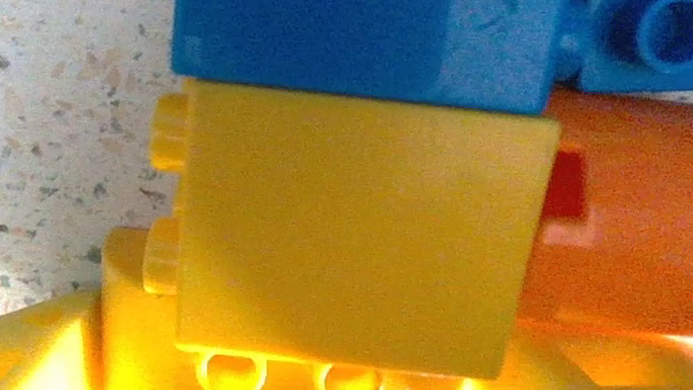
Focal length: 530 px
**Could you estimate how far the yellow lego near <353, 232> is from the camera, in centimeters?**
About 5.6 centimeters.

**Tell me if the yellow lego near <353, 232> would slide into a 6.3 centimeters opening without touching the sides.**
Yes.

